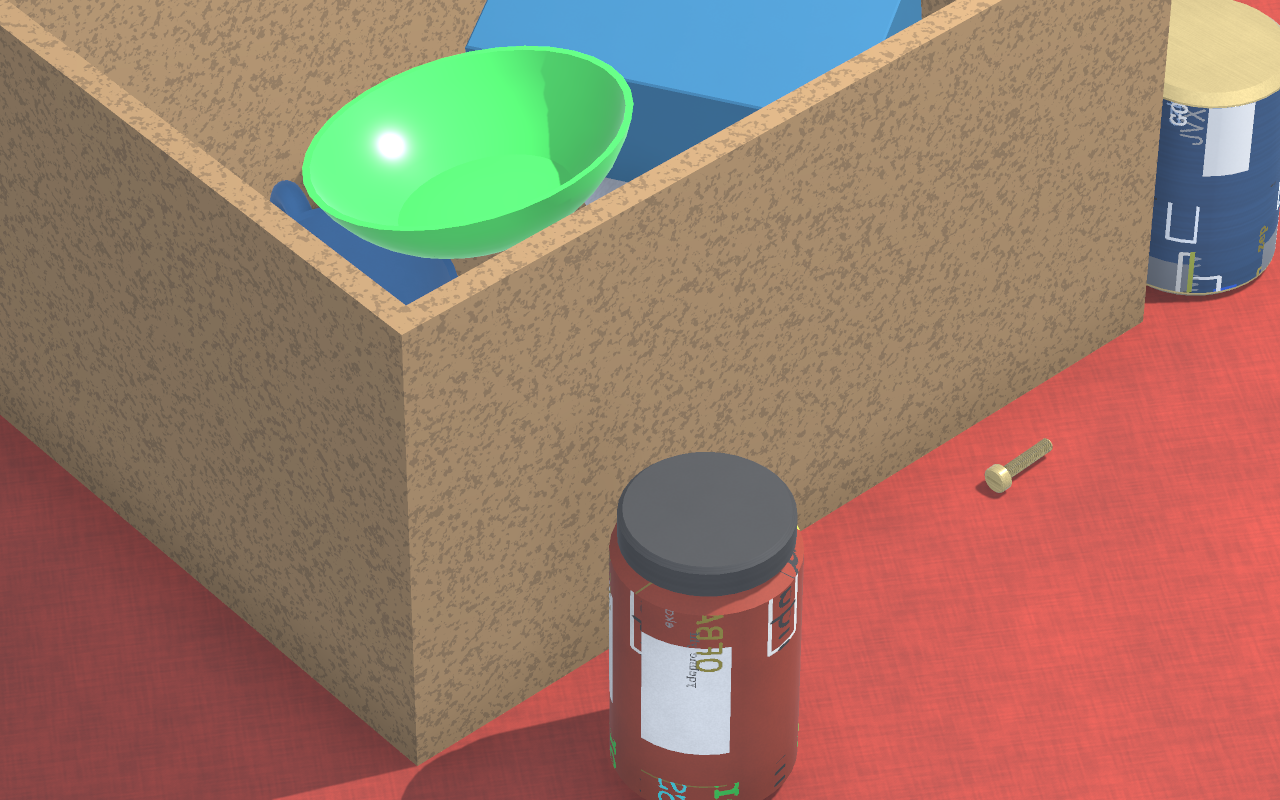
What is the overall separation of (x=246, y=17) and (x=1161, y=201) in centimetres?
39.1

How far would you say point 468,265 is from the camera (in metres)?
2.221

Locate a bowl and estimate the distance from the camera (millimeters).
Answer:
[470,150], 2048 millimeters

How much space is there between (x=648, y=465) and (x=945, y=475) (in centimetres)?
17.4

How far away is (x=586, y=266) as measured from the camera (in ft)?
6.265

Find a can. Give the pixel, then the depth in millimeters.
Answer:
[1217, 150], 2155 millimeters

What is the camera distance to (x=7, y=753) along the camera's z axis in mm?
2005

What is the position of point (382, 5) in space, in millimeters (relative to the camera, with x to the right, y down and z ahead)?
(-110, -169, 2212)

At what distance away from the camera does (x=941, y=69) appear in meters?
2.001

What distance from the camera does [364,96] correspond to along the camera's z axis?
204.3 cm

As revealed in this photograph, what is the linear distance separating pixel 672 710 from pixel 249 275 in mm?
227

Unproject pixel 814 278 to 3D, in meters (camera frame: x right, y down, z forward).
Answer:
(0.068, -0.047, 2.015)

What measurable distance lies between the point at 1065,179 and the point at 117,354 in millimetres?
390

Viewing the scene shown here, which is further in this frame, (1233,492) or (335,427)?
(1233,492)

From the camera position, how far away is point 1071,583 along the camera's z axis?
2.079m

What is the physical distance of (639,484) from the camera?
6.325ft

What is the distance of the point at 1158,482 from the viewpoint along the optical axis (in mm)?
2124

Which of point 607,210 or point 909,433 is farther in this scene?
point 909,433
